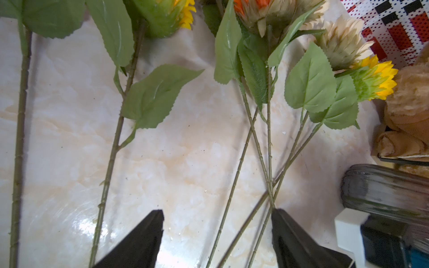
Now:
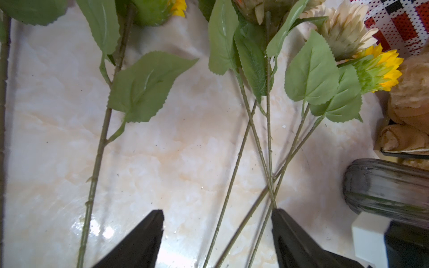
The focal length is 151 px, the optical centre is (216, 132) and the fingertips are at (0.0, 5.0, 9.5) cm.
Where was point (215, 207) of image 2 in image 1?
[218, 210]
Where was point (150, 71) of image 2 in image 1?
[159, 82]
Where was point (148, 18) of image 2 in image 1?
[157, 31]
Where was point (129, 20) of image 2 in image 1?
[140, 35]
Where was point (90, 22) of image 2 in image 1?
[104, 35]
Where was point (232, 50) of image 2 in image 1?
[236, 60]
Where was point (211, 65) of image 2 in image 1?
[216, 76]
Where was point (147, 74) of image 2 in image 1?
[157, 85]
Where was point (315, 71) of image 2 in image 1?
[313, 81]
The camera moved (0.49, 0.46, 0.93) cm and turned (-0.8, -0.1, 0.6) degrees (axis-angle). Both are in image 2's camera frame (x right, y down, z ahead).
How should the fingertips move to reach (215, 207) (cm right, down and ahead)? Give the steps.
In image 1: (218, 210)
Lens distortion: small
Corrected for the turn = (218, 210) rotated by (0.8, 0.1, -0.6) degrees = (219, 207)
Disparity in x = 219 − 215 = 4 px, too small to triangulate
Estimated depth ≈ 19.4 cm
Right of the camera ≈ -0.2 cm
Down from the camera ≈ 9.1 cm
From the fingertips = (right, down, depth) − fingertips = (-0.2, 9.1, 19.4) − (0.0, 5.0, 9.5) = (-0.2, 4.1, 9.9) cm
Between the fingers? no
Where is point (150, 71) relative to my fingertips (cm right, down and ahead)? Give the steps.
In image 1: (159, 82)
Lens distortion: small
Corrected for the turn = (159, 82) rotated by (0.8, 0.1, -0.6) degrees = (158, 80)
Disparity in y = 80 − 71 = 9 px, too small to triangulate
Estimated depth ≈ 13.7 cm
Right of the camera ≈ -6.1 cm
Down from the camera ≈ -5.2 cm
From the fingertips = (right, down, depth) − fingertips = (-6.1, -5.2, 13.7) − (0.0, 5.0, 9.5) = (-6.1, -10.2, 4.2) cm
Between the fingers? no
